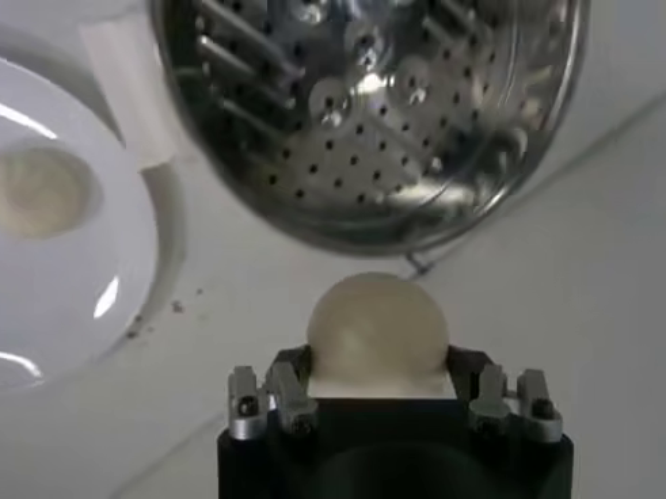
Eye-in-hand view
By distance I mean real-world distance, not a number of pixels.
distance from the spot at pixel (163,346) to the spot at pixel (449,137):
15.5 in
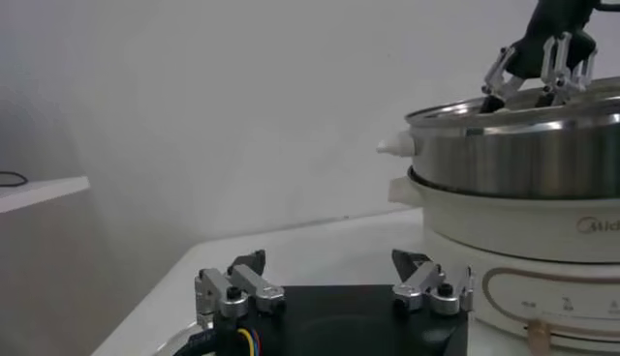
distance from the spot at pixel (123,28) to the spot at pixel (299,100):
15.2 in
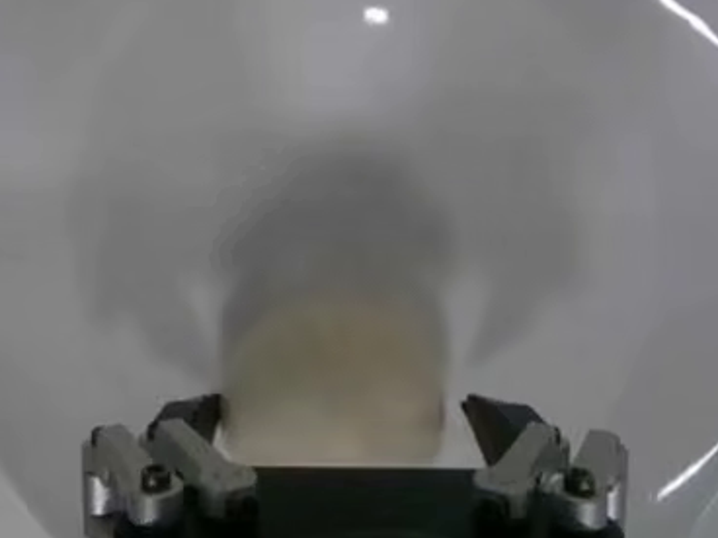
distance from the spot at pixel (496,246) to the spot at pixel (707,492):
5.3 in
